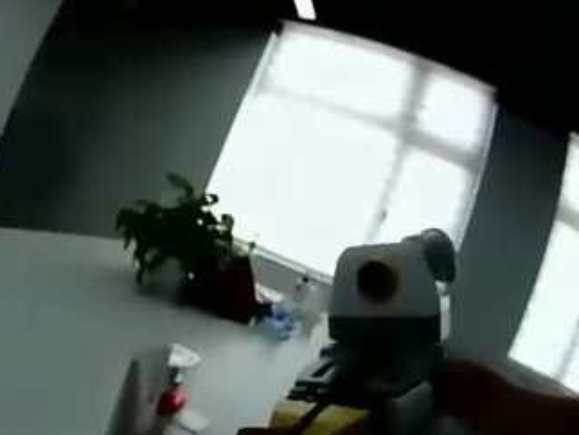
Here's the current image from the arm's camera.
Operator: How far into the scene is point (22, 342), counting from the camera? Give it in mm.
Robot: I'd estimate 448 millimetres.
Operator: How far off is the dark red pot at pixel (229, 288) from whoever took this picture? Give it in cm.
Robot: It's 115.4 centimetres away.
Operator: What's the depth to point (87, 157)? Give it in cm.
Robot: Estimated at 279.6 centimetres.
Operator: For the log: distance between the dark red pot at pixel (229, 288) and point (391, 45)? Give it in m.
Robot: 2.282 metres or so.
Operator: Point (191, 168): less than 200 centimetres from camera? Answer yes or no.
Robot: No.
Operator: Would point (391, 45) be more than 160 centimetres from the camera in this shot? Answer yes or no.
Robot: Yes.
